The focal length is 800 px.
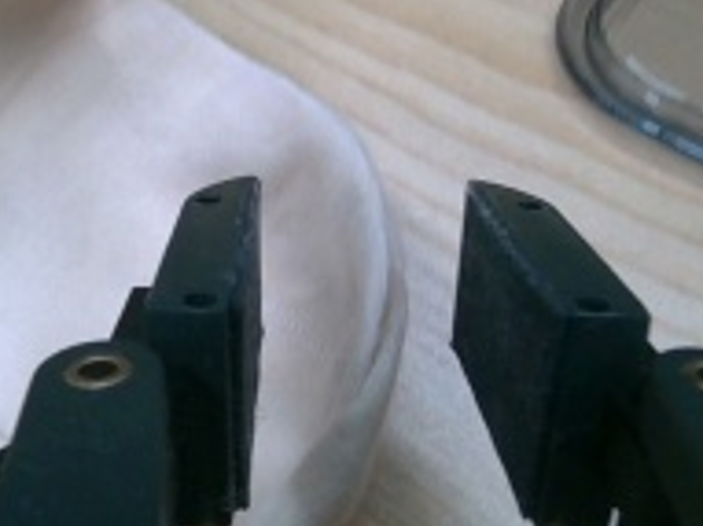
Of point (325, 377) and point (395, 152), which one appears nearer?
point (325, 377)

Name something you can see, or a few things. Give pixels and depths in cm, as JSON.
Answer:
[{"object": "sock", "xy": [71, 204], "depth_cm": 13.6}]

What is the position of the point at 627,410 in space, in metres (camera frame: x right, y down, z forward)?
(0.025, 0.013, 0.075)

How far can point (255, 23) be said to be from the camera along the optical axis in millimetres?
178

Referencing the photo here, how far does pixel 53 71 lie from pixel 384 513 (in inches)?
4.02

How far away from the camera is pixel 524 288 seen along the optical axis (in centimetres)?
8.1

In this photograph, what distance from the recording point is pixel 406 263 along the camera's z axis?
0.14 metres

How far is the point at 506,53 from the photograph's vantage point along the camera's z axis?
174 millimetres

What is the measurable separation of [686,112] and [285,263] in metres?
0.09

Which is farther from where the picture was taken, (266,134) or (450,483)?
(266,134)

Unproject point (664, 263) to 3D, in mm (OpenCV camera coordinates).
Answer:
(56, 0, 148)

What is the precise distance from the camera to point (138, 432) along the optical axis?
6.1 centimetres

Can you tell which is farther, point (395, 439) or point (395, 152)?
point (395, 152)

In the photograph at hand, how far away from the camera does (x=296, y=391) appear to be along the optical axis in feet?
0.41

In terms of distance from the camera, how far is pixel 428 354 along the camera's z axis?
0.13 meters

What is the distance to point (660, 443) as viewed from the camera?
0.07 metres

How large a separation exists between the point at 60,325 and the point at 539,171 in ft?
0.31

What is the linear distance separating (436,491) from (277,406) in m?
0.03
